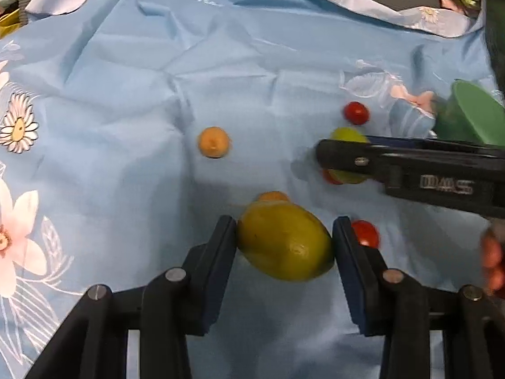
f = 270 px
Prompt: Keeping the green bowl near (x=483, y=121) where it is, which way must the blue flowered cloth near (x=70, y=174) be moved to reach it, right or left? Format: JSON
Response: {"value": "right"}

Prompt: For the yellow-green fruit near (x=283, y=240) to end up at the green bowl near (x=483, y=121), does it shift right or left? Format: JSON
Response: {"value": "right"}

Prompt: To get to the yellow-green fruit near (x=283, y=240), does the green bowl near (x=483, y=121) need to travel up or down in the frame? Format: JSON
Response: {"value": "down"}

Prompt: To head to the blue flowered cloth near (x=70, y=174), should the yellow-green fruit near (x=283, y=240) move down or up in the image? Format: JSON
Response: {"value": "up"}

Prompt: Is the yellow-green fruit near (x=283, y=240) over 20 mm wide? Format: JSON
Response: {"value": true}

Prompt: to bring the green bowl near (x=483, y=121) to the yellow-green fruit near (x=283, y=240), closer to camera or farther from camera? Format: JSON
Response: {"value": "closer"}

